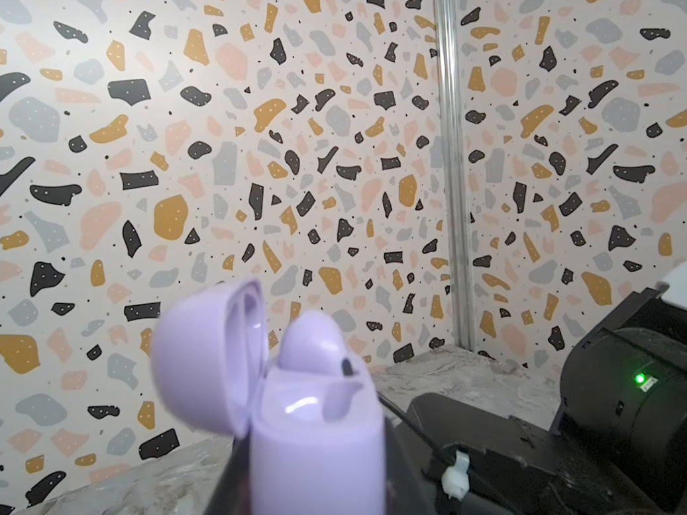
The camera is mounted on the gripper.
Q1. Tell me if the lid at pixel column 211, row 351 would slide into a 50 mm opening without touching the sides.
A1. Yep.

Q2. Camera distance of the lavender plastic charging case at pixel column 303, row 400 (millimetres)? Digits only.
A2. 79

